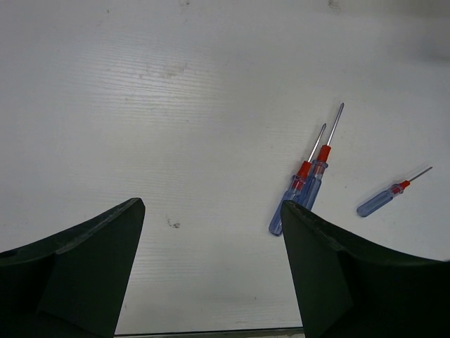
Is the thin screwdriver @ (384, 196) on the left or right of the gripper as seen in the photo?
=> right
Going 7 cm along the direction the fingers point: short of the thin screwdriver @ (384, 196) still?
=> yes
